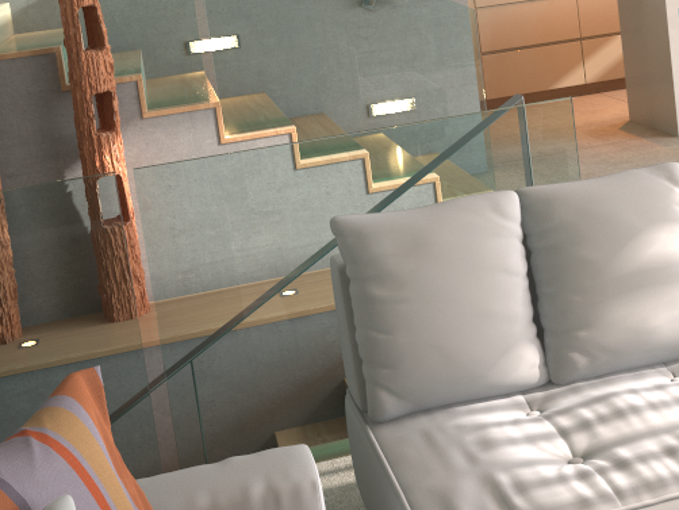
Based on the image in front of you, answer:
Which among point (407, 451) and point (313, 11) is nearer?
point (407, 451)

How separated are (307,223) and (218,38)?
7.09ft

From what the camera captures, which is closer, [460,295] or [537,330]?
[460,295]

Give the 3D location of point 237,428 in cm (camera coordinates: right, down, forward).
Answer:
(-29, 50, 372)

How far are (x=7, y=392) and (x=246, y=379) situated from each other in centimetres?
66

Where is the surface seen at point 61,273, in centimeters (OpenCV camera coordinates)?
(-77, 4, 352)

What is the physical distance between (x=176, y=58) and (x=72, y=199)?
216cm

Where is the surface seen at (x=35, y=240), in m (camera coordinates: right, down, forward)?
(-0.84, -0.05, 3.49)

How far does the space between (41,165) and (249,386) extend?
86.1 inches

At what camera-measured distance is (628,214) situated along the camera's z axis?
303 centimetres

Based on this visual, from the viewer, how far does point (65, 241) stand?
3500 mm

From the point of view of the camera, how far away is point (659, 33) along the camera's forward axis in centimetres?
739

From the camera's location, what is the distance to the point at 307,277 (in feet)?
12.0

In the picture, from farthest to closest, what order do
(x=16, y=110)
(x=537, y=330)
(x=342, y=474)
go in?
(x=16, y=110) → (x=342, y=474) → (x=537, y=330)

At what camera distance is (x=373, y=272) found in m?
2.95

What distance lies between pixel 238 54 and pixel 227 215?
2149 mm

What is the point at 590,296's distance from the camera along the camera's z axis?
3.01 metres

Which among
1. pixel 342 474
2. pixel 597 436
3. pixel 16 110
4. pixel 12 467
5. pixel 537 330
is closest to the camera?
pixel 12 467

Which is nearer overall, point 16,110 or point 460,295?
point 460,295

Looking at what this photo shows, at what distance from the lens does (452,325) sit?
2951mm

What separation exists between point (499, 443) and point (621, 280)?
0.55m

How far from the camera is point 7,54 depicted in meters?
5.30

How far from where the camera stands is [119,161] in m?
5.32
